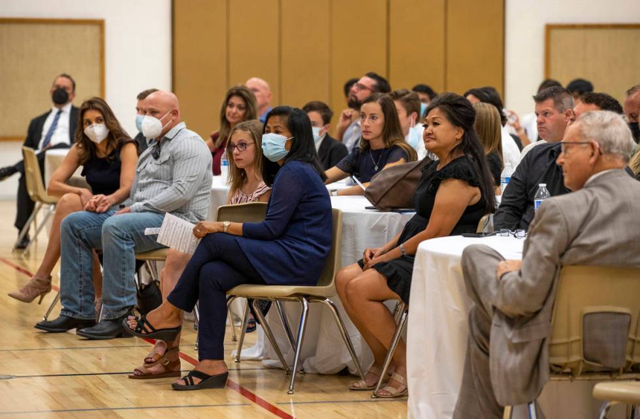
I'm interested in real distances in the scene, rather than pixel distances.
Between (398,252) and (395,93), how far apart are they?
241 inches

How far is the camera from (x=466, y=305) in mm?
5980

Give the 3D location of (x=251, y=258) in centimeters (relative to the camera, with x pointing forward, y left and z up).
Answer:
(785, 29, -21)

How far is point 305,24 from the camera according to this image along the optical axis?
85.2 feet

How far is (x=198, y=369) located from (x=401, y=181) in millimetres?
1295

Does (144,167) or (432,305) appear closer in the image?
(432,305)

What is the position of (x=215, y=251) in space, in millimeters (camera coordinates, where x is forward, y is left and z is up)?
(7860, 442, -178)

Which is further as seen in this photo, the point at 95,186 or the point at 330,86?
the point at 330,86

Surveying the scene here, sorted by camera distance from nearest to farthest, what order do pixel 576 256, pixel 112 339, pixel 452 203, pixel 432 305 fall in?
pixel 576 256 → pixel 432 305 → pixel 452 203 → pixel 112 339

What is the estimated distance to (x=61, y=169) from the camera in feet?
37.3

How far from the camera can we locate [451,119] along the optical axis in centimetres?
752

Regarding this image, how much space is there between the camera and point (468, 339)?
560 centimetres

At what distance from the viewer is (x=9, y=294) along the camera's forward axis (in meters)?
10.7

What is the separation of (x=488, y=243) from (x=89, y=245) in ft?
14.7

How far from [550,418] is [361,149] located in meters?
4.87

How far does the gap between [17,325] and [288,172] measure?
3.40m

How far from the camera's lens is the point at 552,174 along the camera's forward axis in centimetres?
793

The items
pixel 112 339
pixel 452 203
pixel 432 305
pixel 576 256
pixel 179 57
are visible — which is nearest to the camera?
pixel 576 256

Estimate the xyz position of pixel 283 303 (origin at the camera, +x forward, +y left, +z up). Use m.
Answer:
(8.96, 0.18, -0.45)

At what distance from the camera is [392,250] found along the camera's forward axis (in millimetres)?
7674

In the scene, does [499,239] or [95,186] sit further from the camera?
[95,186]

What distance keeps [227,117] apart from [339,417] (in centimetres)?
601

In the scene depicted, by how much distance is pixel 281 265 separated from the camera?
796 cm
